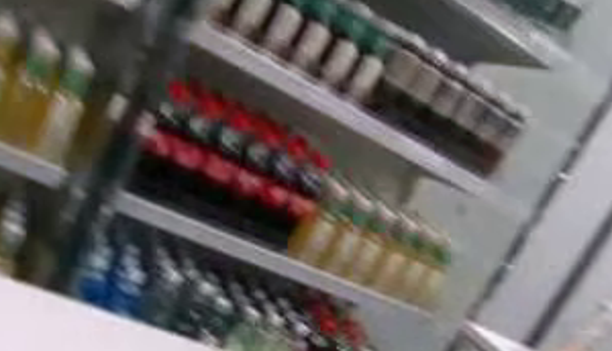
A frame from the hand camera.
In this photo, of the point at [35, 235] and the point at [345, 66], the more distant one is the point at [345, 66].
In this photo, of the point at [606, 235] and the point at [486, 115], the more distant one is the point at [606, 235].
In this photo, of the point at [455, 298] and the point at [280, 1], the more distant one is the point at [455, 298].
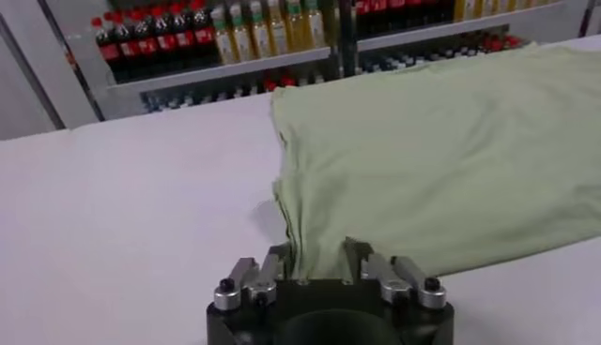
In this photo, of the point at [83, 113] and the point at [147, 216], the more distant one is the point at [83, 113].
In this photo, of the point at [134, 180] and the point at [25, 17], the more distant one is the point at [25, 17].
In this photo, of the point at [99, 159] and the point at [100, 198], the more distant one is the point at [99, 159].
